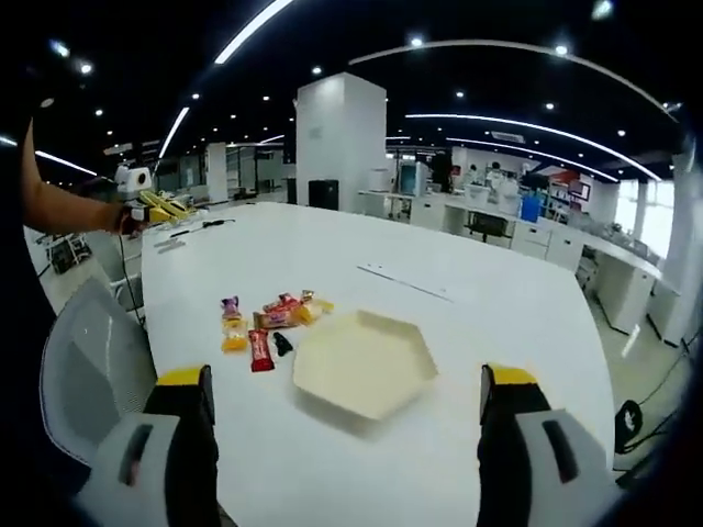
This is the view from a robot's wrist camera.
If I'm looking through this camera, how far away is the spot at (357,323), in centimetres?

41.3 centimetres, roughly.

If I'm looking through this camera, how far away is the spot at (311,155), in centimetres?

315.4 centimetres, roughly.

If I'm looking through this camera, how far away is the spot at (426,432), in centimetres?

22.0 centimetres, roughly.

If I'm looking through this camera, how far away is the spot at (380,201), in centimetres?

353.7 centimetres, roughly.

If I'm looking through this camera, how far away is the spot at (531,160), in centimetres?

454.6 centimetres, roughly.

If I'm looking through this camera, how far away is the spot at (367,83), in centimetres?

270.8 centimetres, roughly.

